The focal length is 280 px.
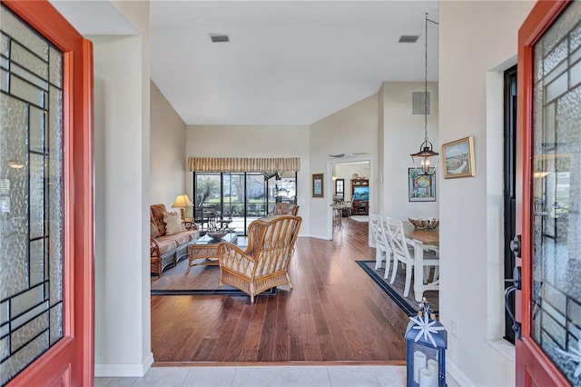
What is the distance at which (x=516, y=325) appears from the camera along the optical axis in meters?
1.28

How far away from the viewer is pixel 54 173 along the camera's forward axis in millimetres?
1229

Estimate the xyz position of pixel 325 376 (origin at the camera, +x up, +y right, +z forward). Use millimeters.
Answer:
(-1292, 247, 1983)

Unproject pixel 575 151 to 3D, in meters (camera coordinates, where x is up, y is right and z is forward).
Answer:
(0.16, 1.06, 1.04)

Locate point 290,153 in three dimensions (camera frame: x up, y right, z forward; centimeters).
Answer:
(118, 1, 836)

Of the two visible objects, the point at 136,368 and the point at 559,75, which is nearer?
the point at 559,75

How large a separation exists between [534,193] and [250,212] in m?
7.84

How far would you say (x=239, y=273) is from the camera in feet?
11.4

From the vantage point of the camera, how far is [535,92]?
1.17m

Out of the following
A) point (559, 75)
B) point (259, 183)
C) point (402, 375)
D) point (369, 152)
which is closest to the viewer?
point (559, 75)

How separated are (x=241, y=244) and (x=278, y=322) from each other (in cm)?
310

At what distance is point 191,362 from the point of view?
2.14m

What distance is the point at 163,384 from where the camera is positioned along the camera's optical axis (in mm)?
1899

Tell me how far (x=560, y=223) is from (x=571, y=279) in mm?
219

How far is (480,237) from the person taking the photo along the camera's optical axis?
68.8 inches

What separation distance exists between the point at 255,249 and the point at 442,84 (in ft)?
8.11

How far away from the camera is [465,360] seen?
1.87 metres

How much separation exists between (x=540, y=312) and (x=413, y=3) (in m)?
3.50

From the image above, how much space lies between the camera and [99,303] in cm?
200

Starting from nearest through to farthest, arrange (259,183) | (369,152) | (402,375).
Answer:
1. (402,375)
2. (369,152)
3. (259,183)

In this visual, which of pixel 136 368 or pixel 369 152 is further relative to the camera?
pixel 369 152

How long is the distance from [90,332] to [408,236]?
132 inches

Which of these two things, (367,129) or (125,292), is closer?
(125,292)
